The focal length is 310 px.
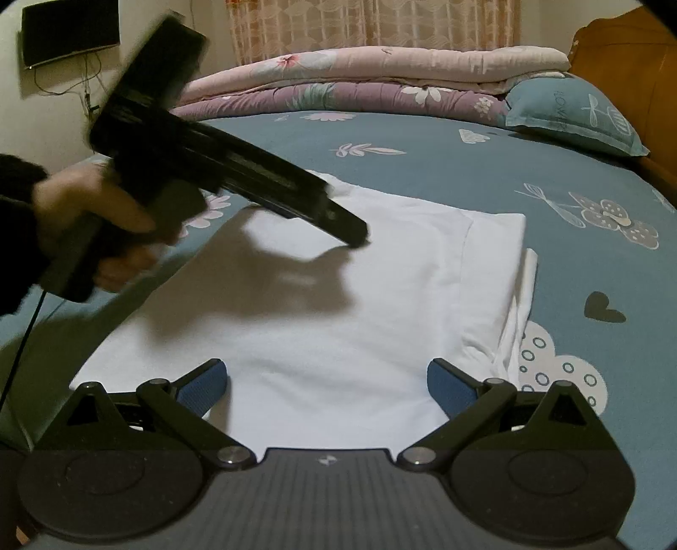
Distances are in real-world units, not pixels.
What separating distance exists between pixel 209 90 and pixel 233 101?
166mm

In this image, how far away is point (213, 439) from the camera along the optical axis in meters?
0.065

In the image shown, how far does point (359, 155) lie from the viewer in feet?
1.529

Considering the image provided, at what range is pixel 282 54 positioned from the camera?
2114mm

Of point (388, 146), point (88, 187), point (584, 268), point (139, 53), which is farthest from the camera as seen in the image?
point (388, 146)

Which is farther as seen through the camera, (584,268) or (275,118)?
(275,118)

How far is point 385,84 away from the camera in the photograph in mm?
801

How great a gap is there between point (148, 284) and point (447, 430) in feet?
0.815

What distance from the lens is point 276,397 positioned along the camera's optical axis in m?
0.153

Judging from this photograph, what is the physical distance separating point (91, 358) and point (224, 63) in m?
3.149

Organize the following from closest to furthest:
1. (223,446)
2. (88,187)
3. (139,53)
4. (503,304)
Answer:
(223,446) → (139,53) → (88,187) → (503,304)

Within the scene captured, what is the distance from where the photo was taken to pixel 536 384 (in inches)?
5.74

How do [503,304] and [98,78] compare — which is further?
[98,78]

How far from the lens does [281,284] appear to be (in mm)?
216

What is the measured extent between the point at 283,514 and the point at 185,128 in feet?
0.521

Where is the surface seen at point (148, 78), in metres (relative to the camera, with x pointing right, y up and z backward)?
(-0.092, 0.108, -0.113)

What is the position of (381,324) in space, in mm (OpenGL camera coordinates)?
(31, -19, -185)

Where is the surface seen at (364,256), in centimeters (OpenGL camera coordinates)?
(2.6, 2.6, -23.2)

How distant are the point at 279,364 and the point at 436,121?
80.6 cm

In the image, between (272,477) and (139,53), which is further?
(139,53)

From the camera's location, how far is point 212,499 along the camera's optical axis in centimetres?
4.5

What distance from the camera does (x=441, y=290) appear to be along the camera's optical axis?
20.1 cm

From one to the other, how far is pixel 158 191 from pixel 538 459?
0.203 m
